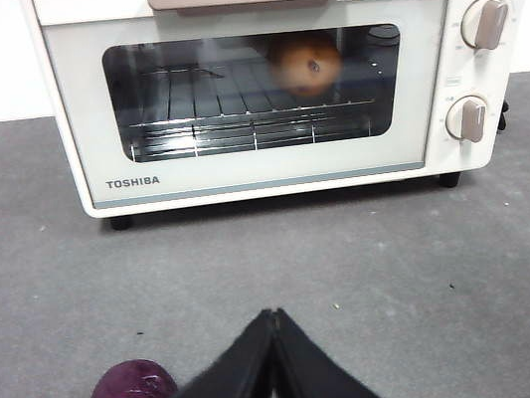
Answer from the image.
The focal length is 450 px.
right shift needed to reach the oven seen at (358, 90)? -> Yes
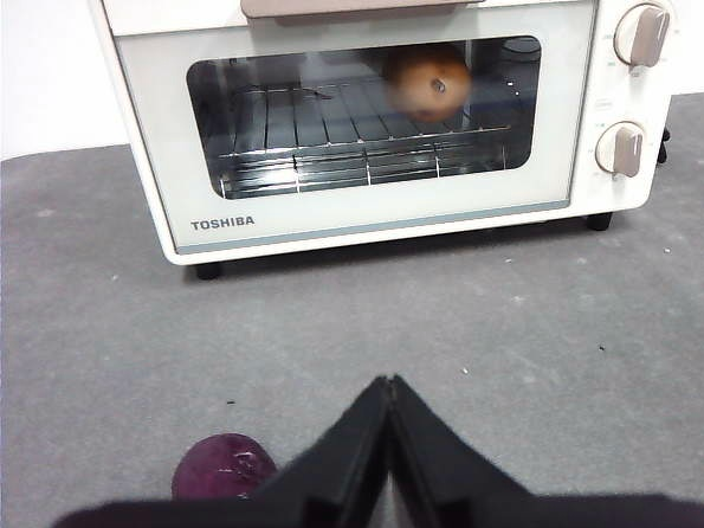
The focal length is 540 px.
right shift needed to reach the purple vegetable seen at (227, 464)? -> No
